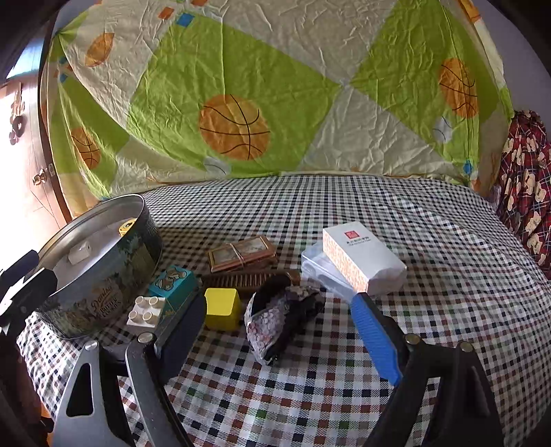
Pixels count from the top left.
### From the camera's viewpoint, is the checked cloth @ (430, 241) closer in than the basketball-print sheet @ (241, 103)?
Yes.

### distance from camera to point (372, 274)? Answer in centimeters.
13.7

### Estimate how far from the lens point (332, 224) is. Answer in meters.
0.293

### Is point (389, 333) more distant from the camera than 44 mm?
Yes.

